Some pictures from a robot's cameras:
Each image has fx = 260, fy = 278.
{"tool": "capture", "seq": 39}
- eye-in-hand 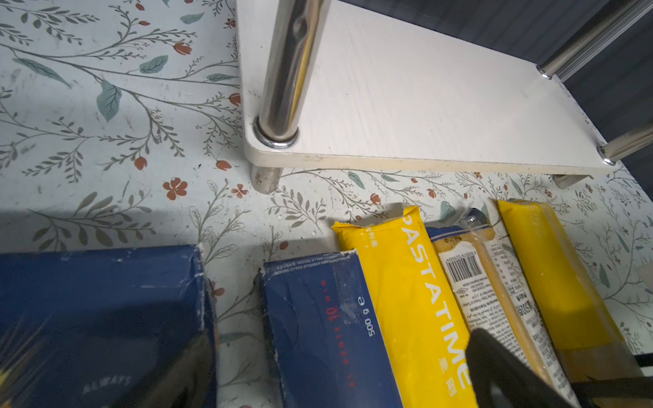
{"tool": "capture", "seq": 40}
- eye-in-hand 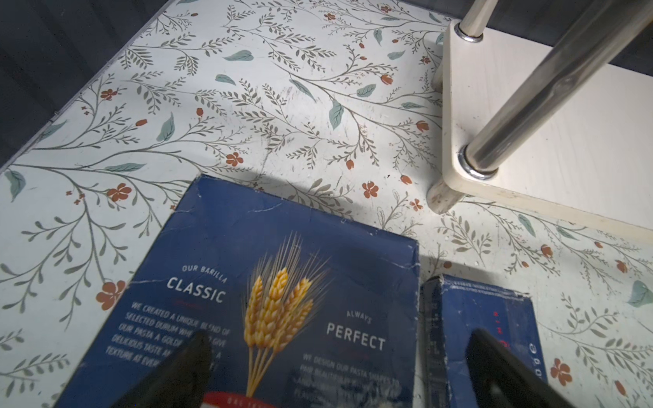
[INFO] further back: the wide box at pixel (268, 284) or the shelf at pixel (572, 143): the shelf
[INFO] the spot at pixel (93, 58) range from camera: 32.0 centimeters
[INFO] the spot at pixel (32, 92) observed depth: 27.3 centimeters
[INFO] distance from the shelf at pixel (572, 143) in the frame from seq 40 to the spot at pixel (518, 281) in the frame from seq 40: 11.9 centimeters
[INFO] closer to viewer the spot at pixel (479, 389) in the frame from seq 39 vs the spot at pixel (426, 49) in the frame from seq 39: the spot at pixel (479, 389) in the frame from seq 39
